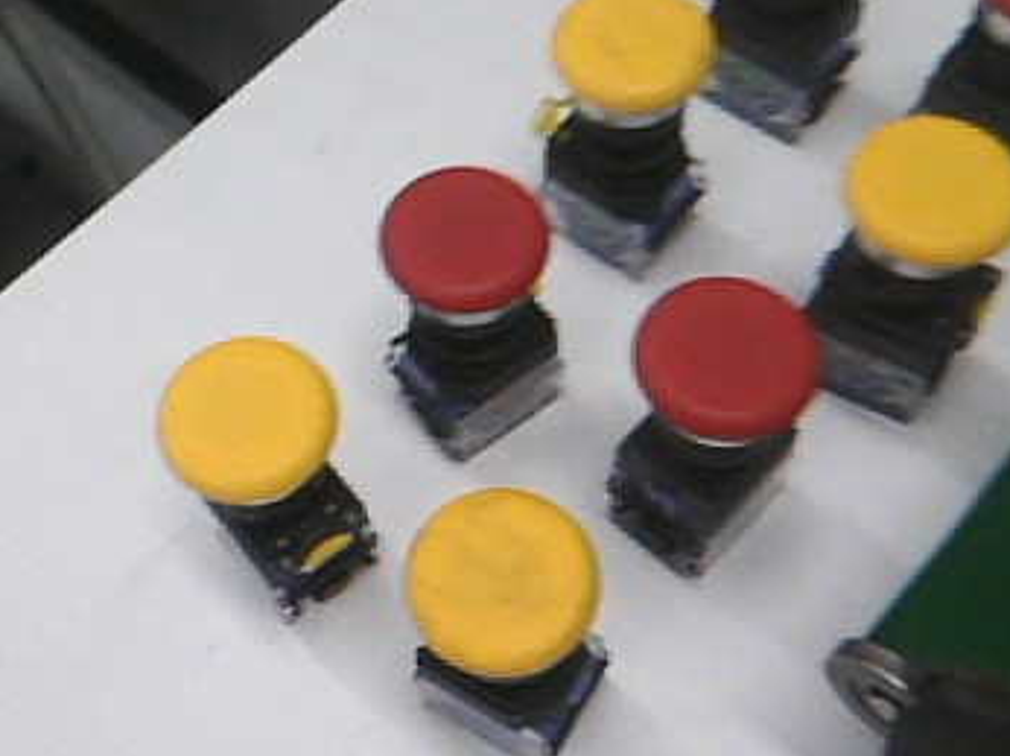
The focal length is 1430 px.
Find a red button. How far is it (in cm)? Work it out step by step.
Position in the image: (725, 360)
Edges: (634, 359), (818, 359)
Size in the image = 818 - 634 = 184 px
Real size ≈ 3.7 cm
Depth = focal length · real size / size in the image = 1430 · 3.7 / 184 = 28.8 cm
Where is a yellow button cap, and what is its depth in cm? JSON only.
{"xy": [932, 185], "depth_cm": 30.7}
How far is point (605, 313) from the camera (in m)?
0.385
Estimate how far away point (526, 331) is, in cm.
34.0
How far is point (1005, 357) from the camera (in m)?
0.370
